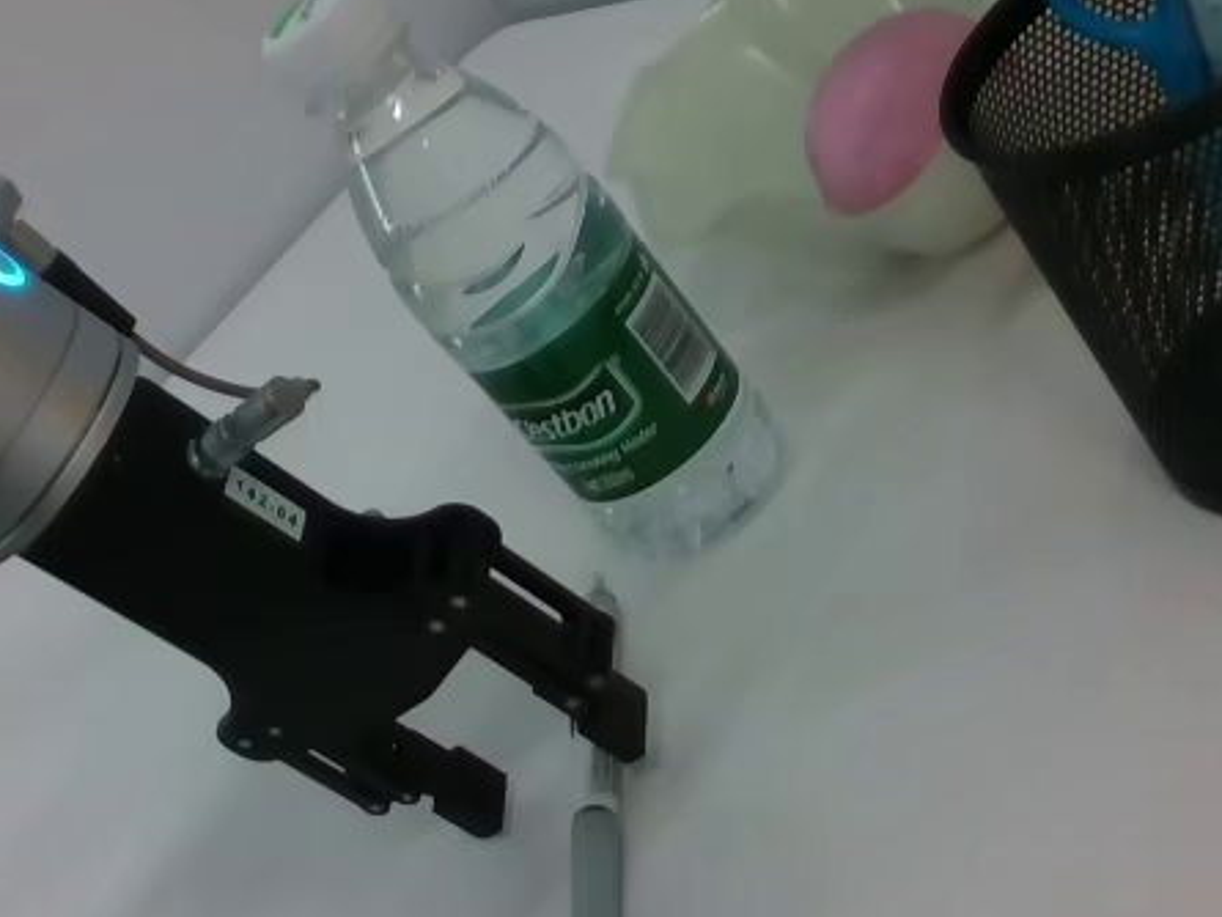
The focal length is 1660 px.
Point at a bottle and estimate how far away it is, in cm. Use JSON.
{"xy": [539, 303], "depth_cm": 42.0}
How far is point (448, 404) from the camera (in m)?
0.645
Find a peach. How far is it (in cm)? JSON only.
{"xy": [888, 113], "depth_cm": 46.1}
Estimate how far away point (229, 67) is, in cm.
88.2
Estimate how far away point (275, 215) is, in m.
0.912
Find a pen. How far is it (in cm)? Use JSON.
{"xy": [594, 893], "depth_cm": 38.9}
